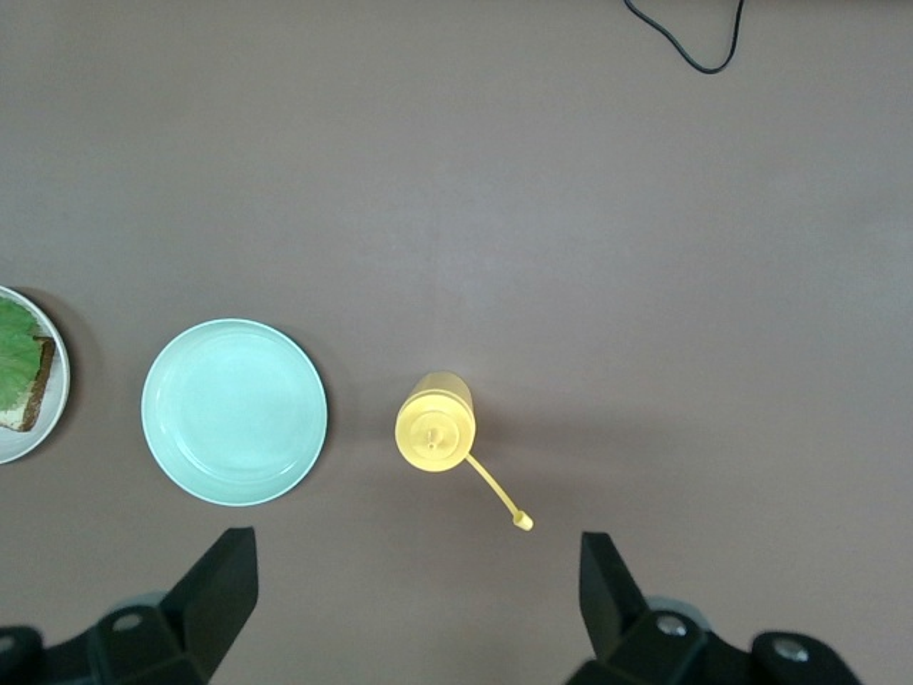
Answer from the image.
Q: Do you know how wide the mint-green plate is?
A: About 19.6 cm.
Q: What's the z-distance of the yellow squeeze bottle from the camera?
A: About 42.3 cm.
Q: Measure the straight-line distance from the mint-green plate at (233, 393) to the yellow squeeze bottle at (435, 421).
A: About 28.3 cm.
